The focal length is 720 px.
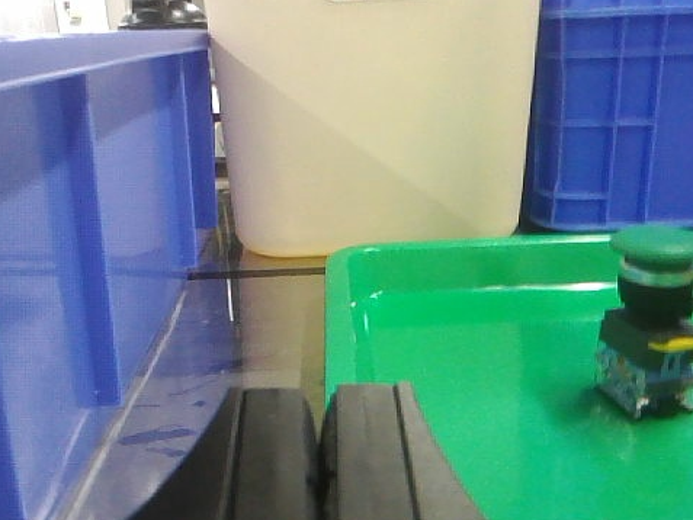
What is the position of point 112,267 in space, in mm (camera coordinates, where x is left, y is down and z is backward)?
(105, 4, -317)

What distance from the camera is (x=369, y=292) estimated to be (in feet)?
1.484

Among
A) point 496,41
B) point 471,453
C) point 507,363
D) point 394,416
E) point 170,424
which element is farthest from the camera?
point 496,41

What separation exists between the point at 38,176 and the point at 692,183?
48.4cm

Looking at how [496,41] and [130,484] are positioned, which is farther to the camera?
[496,41]

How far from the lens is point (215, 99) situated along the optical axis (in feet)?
1.804

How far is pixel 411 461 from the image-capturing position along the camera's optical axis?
9.0 centimetres

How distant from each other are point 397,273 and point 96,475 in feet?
0.755

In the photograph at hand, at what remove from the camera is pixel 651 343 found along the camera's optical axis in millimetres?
298

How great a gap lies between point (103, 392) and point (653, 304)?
22.9 centimetres

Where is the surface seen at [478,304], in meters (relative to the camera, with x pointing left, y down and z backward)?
(-0.080, 0.027, -0.439)

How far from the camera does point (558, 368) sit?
1.175 ft

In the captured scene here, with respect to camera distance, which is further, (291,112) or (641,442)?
(291,112)

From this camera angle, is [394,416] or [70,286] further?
[70,286]

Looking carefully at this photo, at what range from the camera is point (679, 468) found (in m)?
0.279

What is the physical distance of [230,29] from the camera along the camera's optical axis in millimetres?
482

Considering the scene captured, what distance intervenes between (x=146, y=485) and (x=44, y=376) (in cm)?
6.5

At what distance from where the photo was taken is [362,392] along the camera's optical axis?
0.356ft

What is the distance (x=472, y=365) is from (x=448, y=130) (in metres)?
0.201

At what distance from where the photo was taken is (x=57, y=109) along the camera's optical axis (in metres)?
0.254

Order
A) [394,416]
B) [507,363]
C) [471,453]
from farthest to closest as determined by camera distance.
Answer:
[507,363] → [471,453] → [394,416]

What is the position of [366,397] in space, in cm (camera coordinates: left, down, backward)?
(-0.3, 2.1, -10.7)
